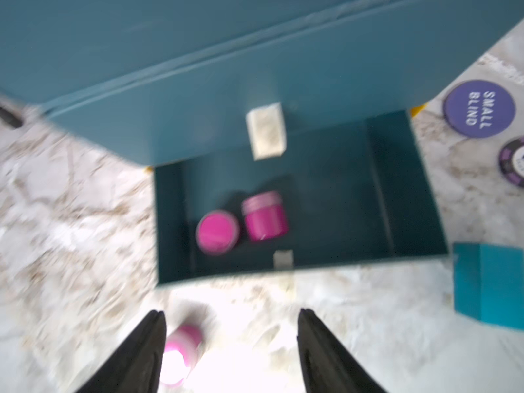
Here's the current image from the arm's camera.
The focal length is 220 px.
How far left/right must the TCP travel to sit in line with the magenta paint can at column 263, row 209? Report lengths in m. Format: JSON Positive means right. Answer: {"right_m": 0.025}
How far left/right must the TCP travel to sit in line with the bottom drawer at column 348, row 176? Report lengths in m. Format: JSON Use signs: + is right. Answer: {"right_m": 0.105}
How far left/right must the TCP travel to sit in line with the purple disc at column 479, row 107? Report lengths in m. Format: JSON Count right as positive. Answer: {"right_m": 0.209}
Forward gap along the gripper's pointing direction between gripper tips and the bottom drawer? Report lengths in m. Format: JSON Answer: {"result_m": 0.125}
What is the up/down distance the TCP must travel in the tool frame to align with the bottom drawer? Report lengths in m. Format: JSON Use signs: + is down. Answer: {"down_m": -0.012}
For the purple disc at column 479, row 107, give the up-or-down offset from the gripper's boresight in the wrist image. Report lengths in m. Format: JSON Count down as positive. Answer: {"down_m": -0.067}
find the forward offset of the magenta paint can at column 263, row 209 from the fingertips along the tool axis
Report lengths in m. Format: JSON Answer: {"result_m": 0.095}
